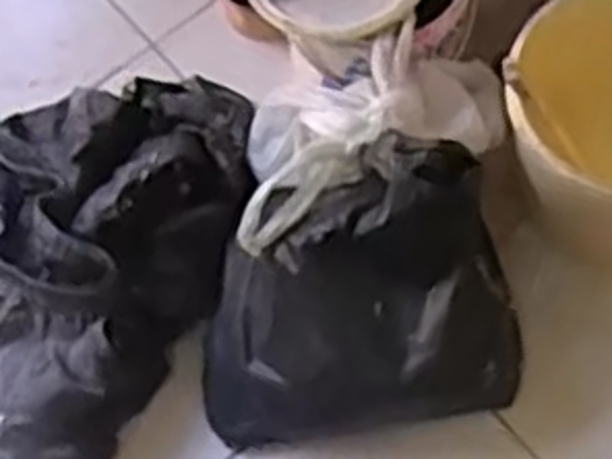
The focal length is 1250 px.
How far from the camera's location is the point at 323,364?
1.116 m

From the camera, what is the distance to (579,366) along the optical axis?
3.747 ft

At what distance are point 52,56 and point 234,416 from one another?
1.508ft

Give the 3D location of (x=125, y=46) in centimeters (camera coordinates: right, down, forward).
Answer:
(-19.3, -19.5, 134.4)

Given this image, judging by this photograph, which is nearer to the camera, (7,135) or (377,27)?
(377,27)

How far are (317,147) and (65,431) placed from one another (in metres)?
0.332

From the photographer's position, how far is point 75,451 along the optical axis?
112.8cm

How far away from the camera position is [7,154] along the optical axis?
1.227 m

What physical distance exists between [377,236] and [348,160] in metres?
0.071

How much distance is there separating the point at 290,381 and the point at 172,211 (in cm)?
19.2

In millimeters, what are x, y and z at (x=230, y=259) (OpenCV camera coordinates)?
(-68, 27, 1141)

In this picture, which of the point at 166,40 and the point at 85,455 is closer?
the point at 85,455

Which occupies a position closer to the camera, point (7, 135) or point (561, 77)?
point (561, 77)

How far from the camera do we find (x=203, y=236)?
1.170 meters

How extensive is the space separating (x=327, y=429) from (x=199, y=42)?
436mm

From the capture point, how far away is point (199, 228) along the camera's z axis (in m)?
1.167

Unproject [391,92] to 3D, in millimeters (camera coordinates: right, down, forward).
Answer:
(75, -120, 1084)

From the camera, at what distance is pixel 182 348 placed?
117.4 centimetres

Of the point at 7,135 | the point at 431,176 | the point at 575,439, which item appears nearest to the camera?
the point at 431,176

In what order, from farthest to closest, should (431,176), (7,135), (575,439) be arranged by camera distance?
(7,135)
(575,439)
(431,176)

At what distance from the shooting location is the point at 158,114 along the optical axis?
1.143 metres

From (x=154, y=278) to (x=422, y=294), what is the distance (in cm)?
26.1

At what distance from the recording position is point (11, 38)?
4.473 ft
